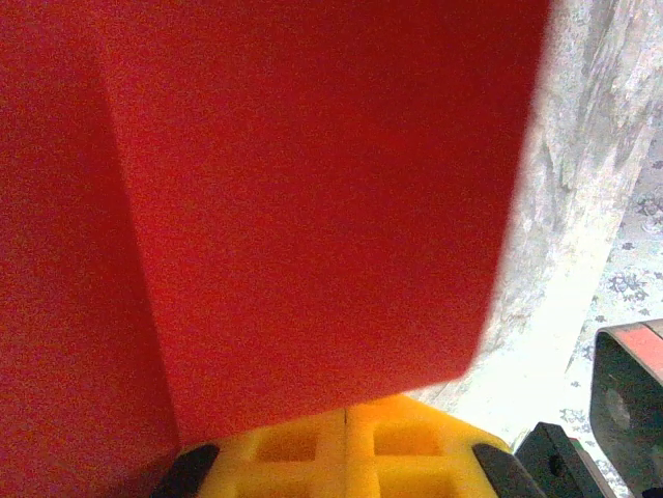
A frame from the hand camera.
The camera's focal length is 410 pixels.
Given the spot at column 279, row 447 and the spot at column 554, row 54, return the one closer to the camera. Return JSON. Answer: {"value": "spot at column 279, row 447"}
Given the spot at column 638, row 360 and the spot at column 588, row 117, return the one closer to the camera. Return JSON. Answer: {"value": "spot at column 638, row 360"}
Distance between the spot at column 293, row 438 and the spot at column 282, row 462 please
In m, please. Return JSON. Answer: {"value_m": 0.005}
